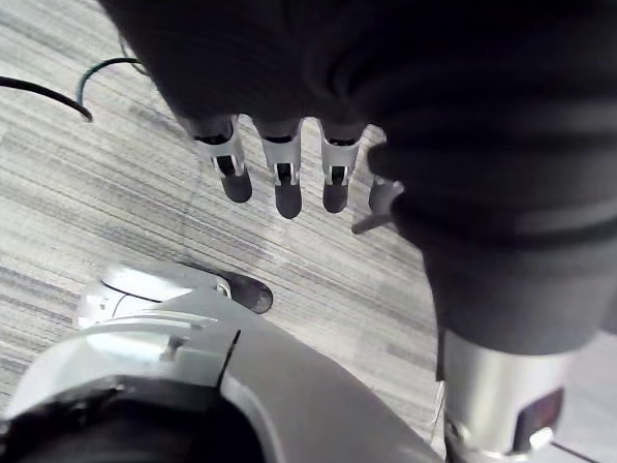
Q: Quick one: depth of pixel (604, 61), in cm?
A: ~4.2 centimeters
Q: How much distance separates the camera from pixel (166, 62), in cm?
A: ~7.9 centimeters
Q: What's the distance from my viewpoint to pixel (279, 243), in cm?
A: ~61.5 centimeters
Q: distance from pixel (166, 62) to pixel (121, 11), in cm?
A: ~1.2 centimeters
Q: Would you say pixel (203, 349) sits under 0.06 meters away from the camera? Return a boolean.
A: false
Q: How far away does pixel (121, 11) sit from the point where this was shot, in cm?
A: ~6.9 centimeters
